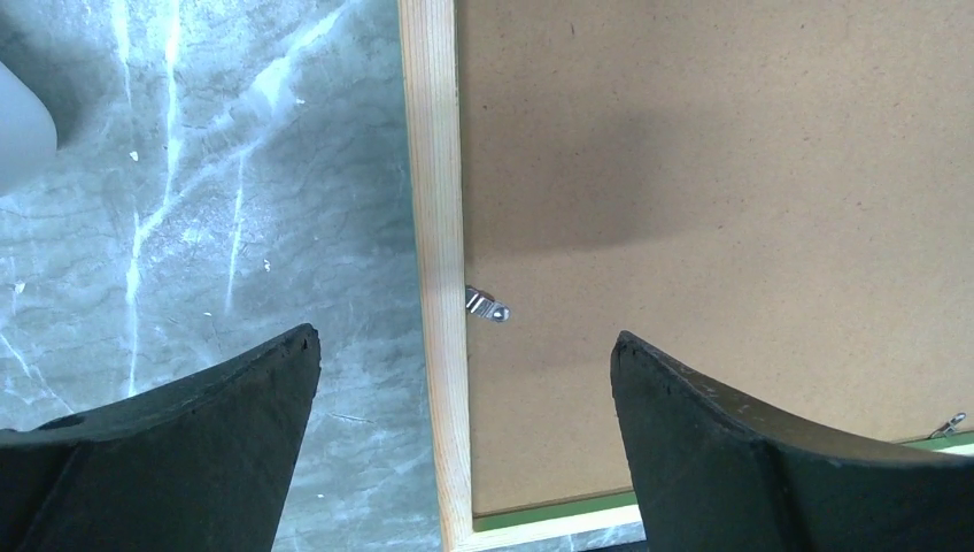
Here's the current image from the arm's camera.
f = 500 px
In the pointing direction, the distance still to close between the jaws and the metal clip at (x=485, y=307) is 3.5 cm.
